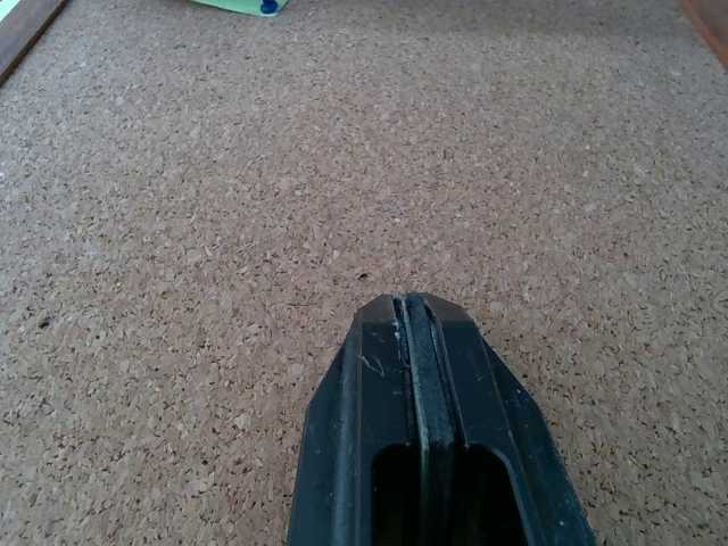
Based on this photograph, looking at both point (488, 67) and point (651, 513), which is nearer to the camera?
point (651, 513)

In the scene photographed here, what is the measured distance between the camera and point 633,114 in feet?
0.516

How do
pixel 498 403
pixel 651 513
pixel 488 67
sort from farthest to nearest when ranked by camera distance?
pixel 488 67 > pixel 651 513 > pixel 498 403

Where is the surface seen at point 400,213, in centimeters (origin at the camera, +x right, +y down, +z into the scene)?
(1.1, -1.9, 13.4)

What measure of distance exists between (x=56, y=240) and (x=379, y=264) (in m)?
0.092

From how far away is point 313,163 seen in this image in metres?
0.143

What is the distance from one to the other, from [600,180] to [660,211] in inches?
0.76

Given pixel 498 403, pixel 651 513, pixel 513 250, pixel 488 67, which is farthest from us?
pixel 488 67

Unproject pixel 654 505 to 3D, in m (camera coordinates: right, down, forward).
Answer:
(0.061, 0.048, 0.092)

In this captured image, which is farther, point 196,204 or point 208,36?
point 208,36

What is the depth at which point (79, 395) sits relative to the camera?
0.334ft

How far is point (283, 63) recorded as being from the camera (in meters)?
0.171

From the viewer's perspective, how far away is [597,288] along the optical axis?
119 mm

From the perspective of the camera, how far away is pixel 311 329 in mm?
112

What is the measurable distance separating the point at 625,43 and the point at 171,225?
188 mm

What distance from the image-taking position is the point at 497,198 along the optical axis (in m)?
0.136

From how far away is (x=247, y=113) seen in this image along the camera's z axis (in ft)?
0.509

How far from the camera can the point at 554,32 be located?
0.604 ft

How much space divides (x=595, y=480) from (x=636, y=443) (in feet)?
0.046

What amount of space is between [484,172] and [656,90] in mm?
83

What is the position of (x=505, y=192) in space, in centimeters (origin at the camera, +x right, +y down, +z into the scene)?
(4.4, -2.6, 13.7)

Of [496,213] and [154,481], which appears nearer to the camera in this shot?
[154,481]

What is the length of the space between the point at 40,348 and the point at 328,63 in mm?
135
